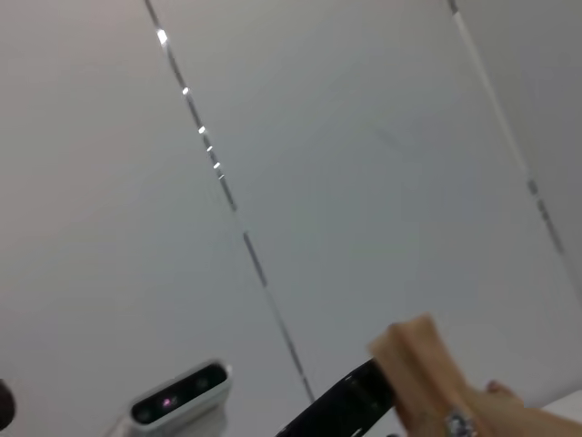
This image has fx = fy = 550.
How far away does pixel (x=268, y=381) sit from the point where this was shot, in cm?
About 74.5 centimetres

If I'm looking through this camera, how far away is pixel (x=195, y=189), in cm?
About 74.6 centimetres

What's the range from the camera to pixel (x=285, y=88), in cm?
About 76.9 centimetres

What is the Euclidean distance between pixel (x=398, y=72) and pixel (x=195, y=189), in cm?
About 33.3 centimetres

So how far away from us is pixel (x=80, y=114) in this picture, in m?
About 0.732 metres

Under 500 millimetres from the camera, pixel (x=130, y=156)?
No

